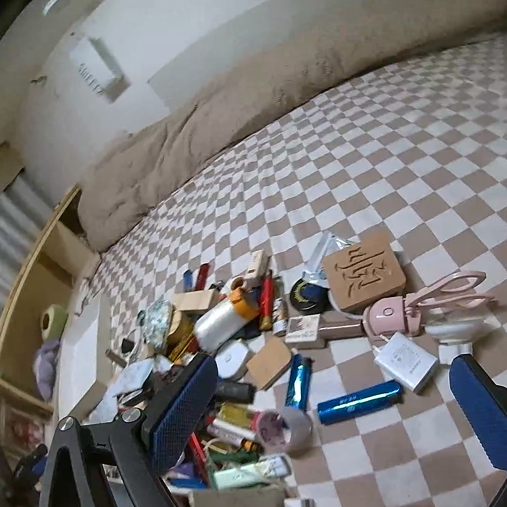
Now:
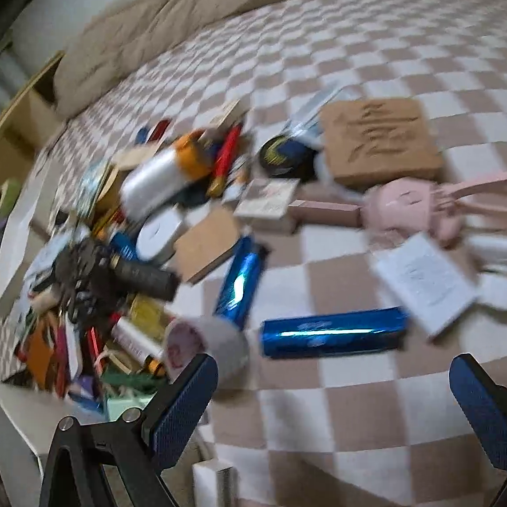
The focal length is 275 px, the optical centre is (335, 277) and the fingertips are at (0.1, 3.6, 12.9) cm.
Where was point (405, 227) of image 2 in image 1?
[389, 330]
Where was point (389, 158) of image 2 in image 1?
[372, 287]
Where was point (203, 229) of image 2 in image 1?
[265, 353]
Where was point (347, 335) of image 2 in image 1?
[368, 401]
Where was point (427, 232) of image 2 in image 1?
[402, 330]
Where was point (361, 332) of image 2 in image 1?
[376, 397]
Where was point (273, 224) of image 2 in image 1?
[311, 344]
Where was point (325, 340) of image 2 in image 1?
[356, 406]
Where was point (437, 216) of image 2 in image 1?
[406, 318]
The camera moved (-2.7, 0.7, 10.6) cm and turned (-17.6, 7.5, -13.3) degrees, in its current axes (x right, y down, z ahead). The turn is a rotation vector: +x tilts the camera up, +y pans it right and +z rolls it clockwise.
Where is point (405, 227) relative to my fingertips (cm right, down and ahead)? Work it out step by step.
In image 1: (389, 330)
Lens distortion: small
Without the rotation = (389, 330) rotated by (17.6, -7.5, 13.3) degrees = (348, 252)
Shift in x = 348 - 405 = -57 px
Pixels from centre = 348 - 335 = 13 px
Depth = (focal length · move right - pixels from centre · move ahead) / shift = (275 · (-2.7) - 13 · 10.6) / (-57) = (-742.5 - 137.8) / (-57) = -880.3 / (-57) = 15.4 cm
Right of the camera ≈ 4.1 cm
Down from the camera ≈ -2.9 cm
Offset = (right, down, depth) - fingertips = (4.1, -2.9, 15.4) - (0.1, 3.6, 12.9) = (4.0, -6.5, 2.5) cm
Between the fingers? no
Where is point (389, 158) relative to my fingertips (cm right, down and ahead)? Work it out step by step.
In image 1: (372, 287)
Lens distortion: too large to triangulate
Estimated depth ≈ 16.0 cm
Right of the camera ≈ 3.4 cm
Down from the camera ≈ -7.6 cm
Offset = (right, down, depth) - fingertips = (3.4, -7.6, 16.0) - (0.1, 3.6, 12.9) = (3.3, -11.2, 3.1) cm
Between the fingers? no
